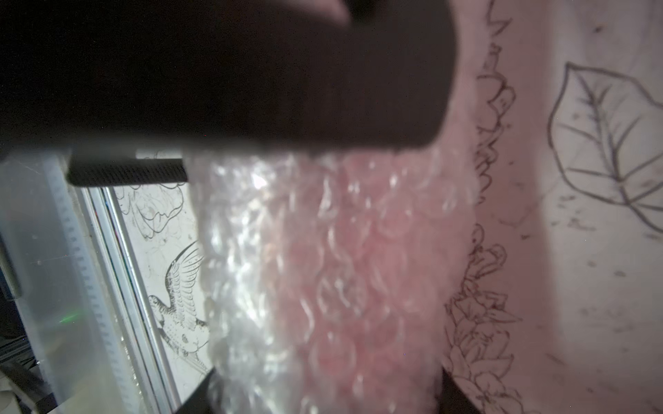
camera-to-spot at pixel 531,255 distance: 79 millimetres.
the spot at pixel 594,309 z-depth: 74 millimetres.
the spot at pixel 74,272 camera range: 290 millimetres.
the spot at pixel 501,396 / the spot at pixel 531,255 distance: 57 millimetres.
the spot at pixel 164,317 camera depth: 211 millimetres.
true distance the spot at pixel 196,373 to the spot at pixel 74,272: 227 millimetres.
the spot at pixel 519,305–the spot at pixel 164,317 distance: 259 millimetres.
